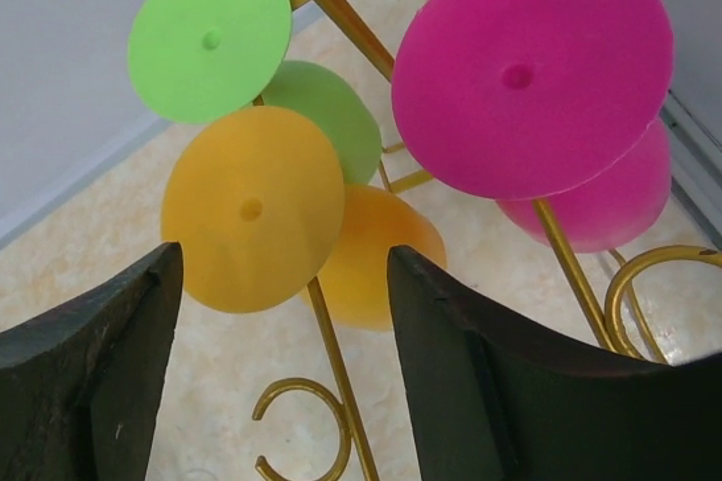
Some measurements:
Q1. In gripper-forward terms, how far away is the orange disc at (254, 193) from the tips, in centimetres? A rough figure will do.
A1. around 4 centimetres

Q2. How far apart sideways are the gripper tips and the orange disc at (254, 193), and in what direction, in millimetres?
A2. left by 12 millimetres

